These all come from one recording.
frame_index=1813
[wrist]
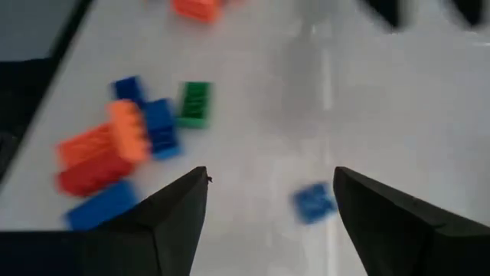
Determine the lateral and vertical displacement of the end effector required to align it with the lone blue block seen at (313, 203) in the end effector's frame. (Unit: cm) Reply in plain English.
The gripper is lined up with the lone blue block seen at (313, 203) once it moves 5.4 centimetres right and 8.5 centimetres down.
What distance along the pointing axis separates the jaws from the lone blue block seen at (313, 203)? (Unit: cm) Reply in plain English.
The forward offset of the lone blue block seen at (313, 203) from the gripper's fingertips along the tool axis is 10.0 centimetres.
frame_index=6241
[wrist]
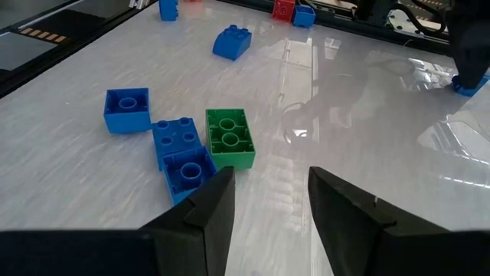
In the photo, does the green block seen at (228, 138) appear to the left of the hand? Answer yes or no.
Yes.
